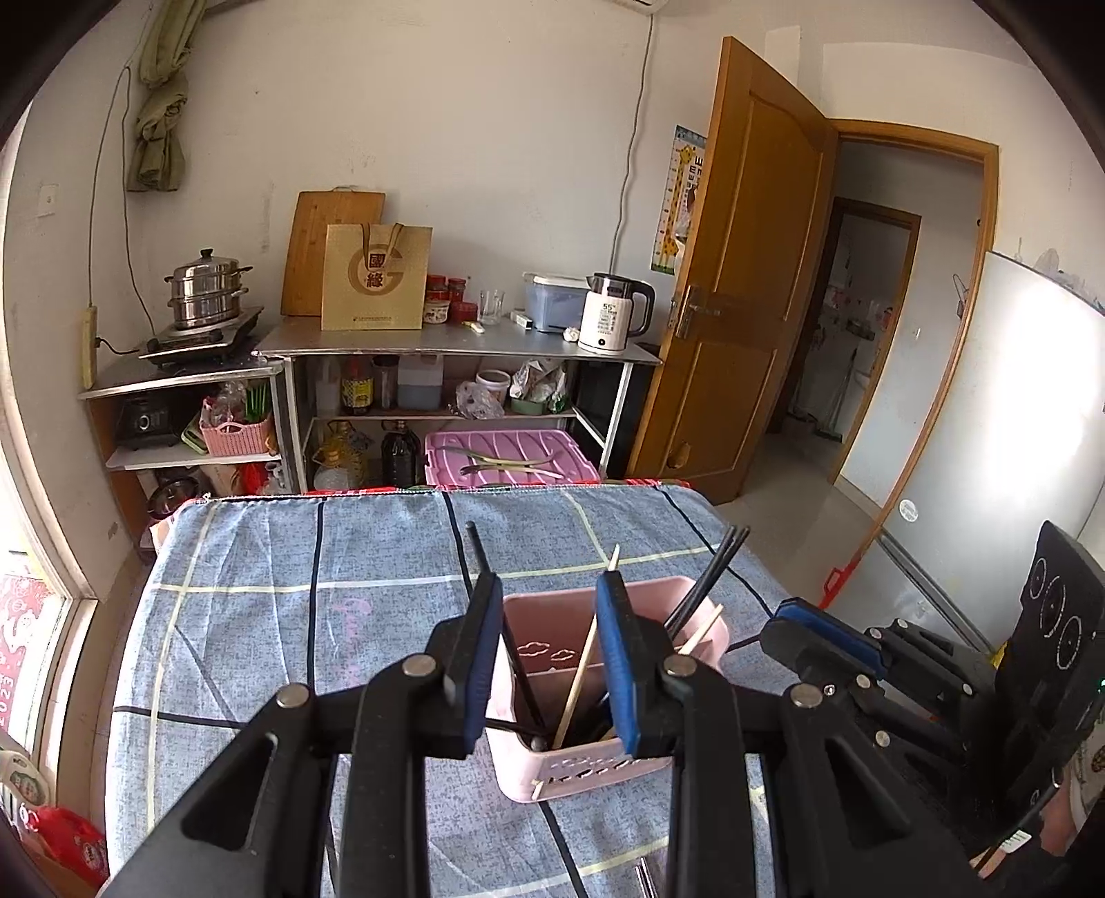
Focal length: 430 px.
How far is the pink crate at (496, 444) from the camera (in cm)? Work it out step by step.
True size ≈ 53.0 cm
Opposite edges: (426, 460), (583, 455)
Apparent size = √((583 - 426)² + (460 - 455)²) = 157 px
Depth = focal length × true size / apparent size = 430 × 53.0 / 157 = 145.2 cm
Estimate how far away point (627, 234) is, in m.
1.468
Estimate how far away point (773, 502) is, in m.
2.135
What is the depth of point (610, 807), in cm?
24.7
